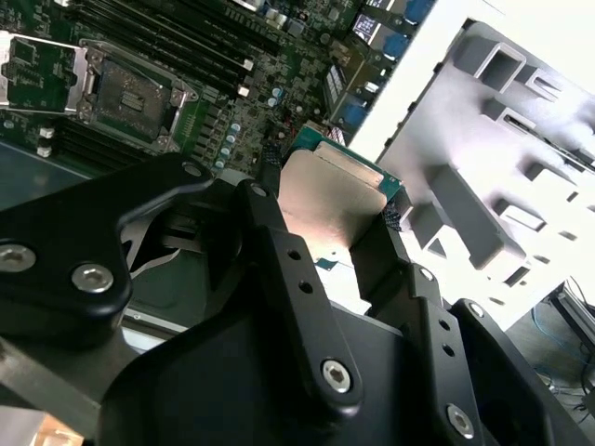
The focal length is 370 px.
* **lens-to-cpu near [331, 200] distance:** 14.2 centimeters
* **lens-to-spot at [506, 26] distance:** 30.6 centimeters
* **lens-to-spot at [380, 111] distance:** 18.2 centimeters
* **lens-to-spot at [227, 367] distance:** 6.2 centimeters
